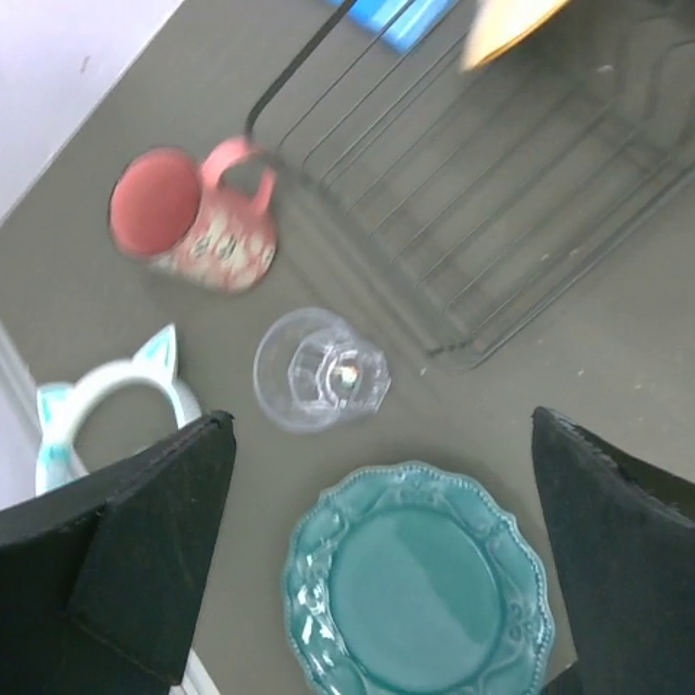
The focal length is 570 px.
Determine if the end effector, advanced 22 centimetres along its pointing direction, would still be short of the dish rack at (514, 217).
Answer: yes
The teal scalloped plate at (416, 587) sits on which side of the fingers, left or right?
Answer: right
can u tell if the dish rack at (514, 217) is left or right of gripper
Answer: right
What's the distance from my viewpoint to the teal scalloped plate at (416, 587)? Give it in cm. Round it.
Answer: 43 centimetres
